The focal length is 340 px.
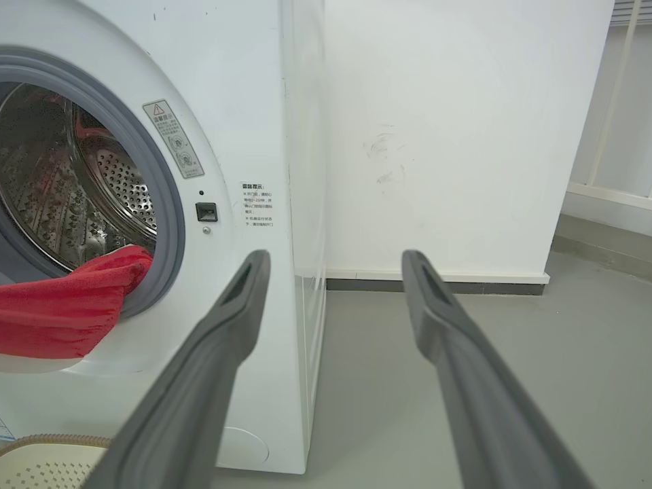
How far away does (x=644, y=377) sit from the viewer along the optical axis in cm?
73.6

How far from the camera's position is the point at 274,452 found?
533mm

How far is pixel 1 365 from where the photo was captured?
0.987ft

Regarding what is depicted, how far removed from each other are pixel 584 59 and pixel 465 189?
1.378 feet

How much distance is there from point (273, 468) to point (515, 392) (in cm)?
61.2

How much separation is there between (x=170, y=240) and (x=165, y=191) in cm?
6.0

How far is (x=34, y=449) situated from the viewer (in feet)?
1.556

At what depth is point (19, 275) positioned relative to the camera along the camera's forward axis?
18.32 inches

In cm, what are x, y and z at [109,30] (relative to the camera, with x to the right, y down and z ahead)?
(-20.2, -20.0, 30.1)

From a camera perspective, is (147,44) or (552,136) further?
(552,136)

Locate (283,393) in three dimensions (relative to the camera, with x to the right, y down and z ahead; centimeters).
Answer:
(-6.0, 20.9, 47.0)

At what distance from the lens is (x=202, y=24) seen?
0.930 feet

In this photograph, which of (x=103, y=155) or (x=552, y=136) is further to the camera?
(x=552, y=136)

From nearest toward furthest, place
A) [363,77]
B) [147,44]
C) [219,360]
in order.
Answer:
[219,360] → [147,44] → [363,77]

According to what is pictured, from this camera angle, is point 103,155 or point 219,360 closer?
point 219,360

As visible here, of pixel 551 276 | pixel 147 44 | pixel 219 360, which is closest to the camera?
pixel 219 360

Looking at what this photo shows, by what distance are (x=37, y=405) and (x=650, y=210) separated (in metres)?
1.924

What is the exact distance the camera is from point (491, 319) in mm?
952

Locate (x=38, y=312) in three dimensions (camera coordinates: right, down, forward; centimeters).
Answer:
(-28.5, 6.7, 32.4)

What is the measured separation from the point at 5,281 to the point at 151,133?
1.077ft

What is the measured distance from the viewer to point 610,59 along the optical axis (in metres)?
1.137

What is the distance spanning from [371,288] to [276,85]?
0.859 m

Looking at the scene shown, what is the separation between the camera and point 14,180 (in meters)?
0.579
